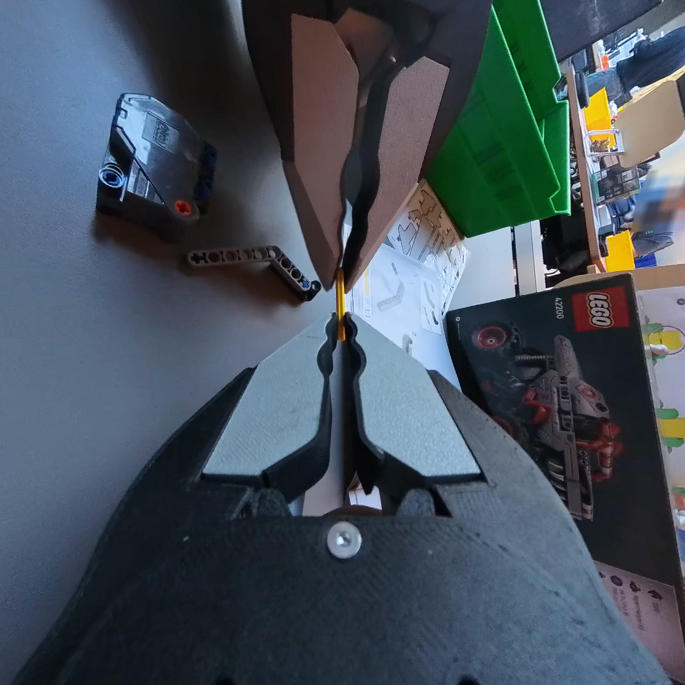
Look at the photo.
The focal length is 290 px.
Query: dist the surface at (275, 380) to the surface at (583, 99)?
Options: 2.46 metres | 1.39 metres
Result: 2.46 metres
Query: Report the depth value at the surface at (275, 380).
Options: 0.16 metres | 0.28 metres | 0.09 metres
Result: 0.09 metres
Query: Relative to the camera, is the surface at (583, 99) nearer than the surface at (203, 490)?
Options: Yes | No
Result: No
Query: what is distance of the surface at (679, 128) to the camera
Options: 1.31 metres | 2.17 metres
Result: 1.31 metres
Query: How far into the scene is the surface at (340, 375), counting from the camera?
Options: 0.20 metres | 0.34 metres | 0.59 metres
Result: 0.20 metres
